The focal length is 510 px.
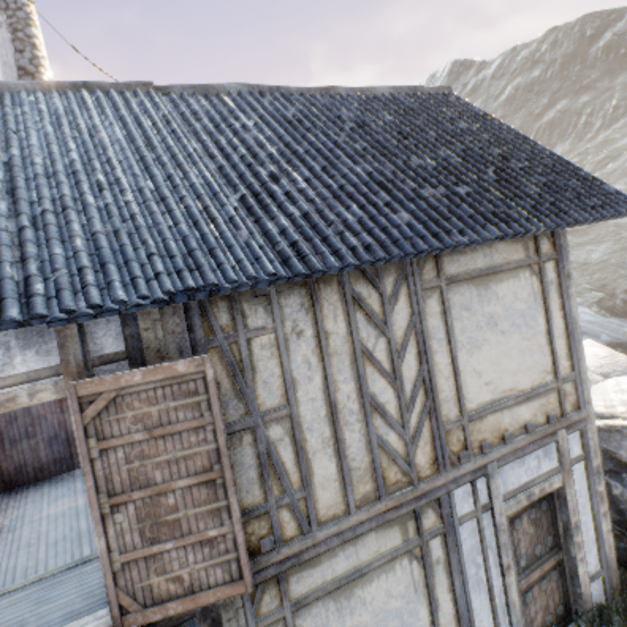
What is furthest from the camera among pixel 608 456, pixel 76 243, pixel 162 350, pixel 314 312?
pixel 608 456

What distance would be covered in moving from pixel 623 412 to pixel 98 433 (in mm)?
9095

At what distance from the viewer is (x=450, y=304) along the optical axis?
6.37 m

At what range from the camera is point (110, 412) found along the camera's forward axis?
4.45m

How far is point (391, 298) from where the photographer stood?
5.94m

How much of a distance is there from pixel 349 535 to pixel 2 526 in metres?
5.18

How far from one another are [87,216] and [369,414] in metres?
3.61

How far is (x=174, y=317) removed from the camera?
15.9 feet

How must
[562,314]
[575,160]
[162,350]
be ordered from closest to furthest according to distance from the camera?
[162,350]
[562,314]
[575,160]

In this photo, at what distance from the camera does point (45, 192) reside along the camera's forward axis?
4.95 metres

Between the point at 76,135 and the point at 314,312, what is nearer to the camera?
the point at 314,312

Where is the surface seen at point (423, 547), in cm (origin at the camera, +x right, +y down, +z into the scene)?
(131, 274, 620)

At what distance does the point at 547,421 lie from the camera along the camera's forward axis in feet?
23.5

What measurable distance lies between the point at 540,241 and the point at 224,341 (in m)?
4.77

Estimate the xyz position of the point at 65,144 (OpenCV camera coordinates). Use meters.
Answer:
(-2.84, -1.95, 5.73)

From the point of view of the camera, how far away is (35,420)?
29.7 feet

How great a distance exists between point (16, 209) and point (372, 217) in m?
3.59

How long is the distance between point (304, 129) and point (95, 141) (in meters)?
2.93

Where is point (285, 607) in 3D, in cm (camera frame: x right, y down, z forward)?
(-28, 298, 541)

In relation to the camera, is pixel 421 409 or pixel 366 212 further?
pixel 421 409

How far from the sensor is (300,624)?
553 cm

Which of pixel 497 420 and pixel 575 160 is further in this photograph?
pixel 575 160

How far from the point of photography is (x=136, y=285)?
4.17 metres
